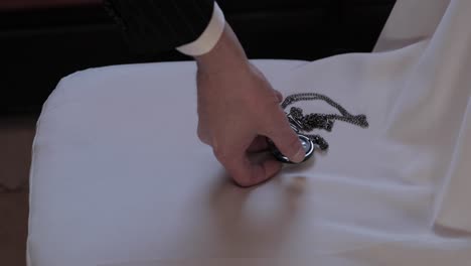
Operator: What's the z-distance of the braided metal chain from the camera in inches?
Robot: ~47.1 inches.
